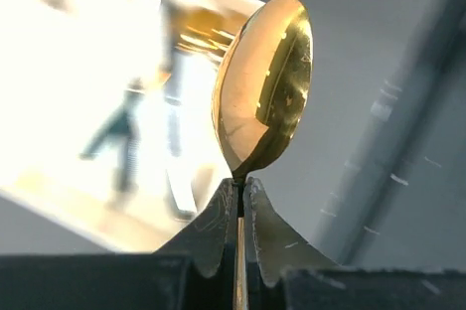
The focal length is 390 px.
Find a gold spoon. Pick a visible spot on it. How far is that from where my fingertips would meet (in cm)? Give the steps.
Where the fingertips would meet: pixel (242, 187), depth ~ 14.9 cm
Gold spoon: pixel (264, 82), depth ~ 12.1 cm
Ahead = object depth - fingertip depth = 12.1 - 14.9 = -2.8 cm
Right of the fingertips ~ 0.7 cm
Down from the fingertips ~ -3.6 cm
Straight-line distance = sqrt(ahead**2 + right**2 + down**2) = sqrt((-2.8)**2 + 0.7**2 + (-3.6)**2) = 4.6 cm
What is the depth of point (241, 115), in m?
0.123
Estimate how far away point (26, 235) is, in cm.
39.9
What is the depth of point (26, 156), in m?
0.392
